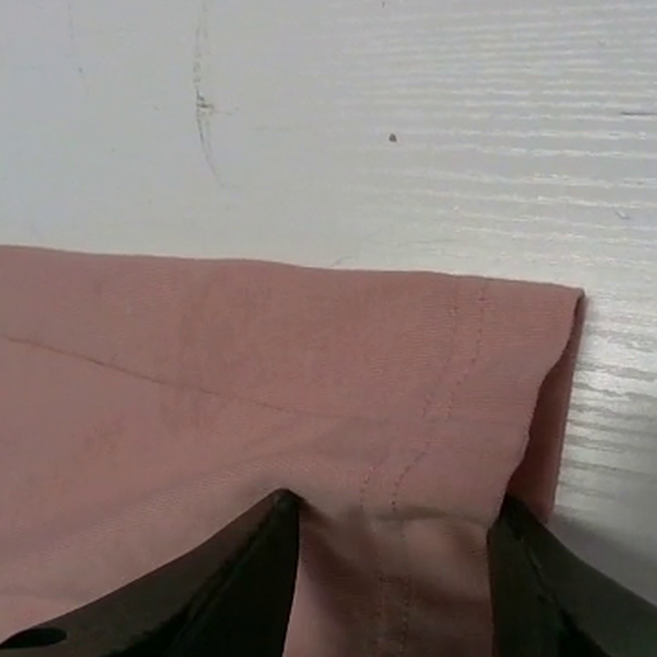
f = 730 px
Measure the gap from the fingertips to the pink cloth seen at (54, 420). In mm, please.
95 millimetres
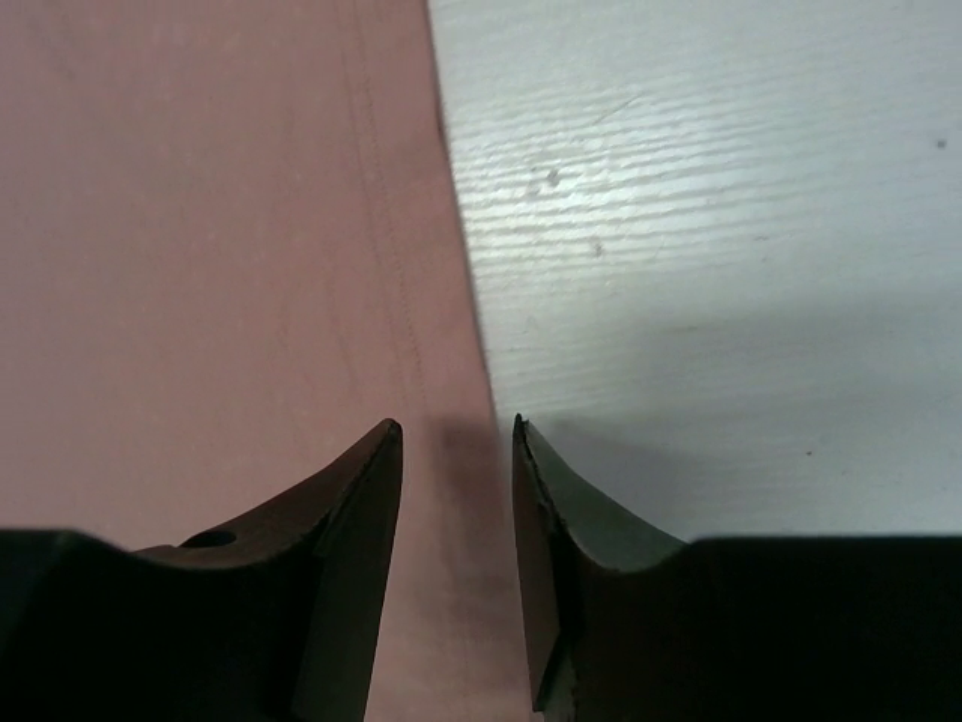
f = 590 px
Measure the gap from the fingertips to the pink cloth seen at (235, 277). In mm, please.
91 millimetres
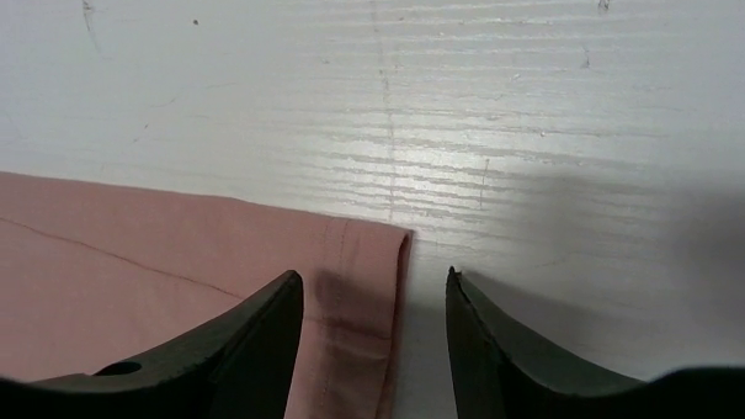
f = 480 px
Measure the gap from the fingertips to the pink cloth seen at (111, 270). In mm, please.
115 millimetres
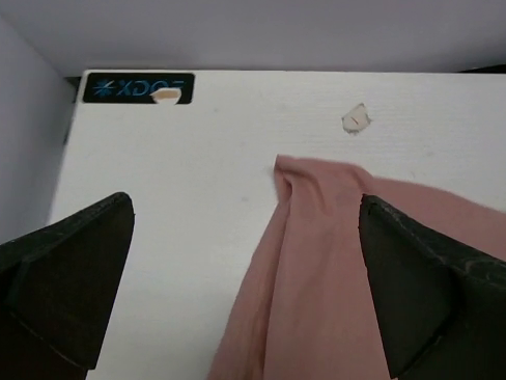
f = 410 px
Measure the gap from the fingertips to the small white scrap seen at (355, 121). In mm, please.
239 millimetres
